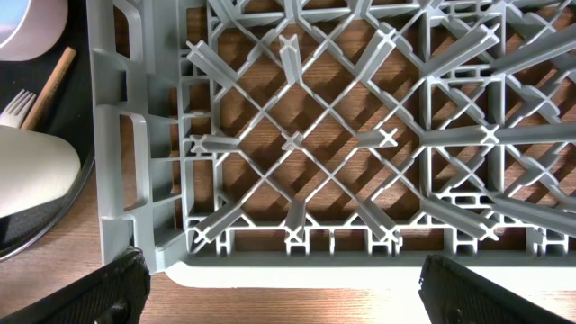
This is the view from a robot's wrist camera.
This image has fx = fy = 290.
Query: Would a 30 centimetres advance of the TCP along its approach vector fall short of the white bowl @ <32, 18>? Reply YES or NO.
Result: NO
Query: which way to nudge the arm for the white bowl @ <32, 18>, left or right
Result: left
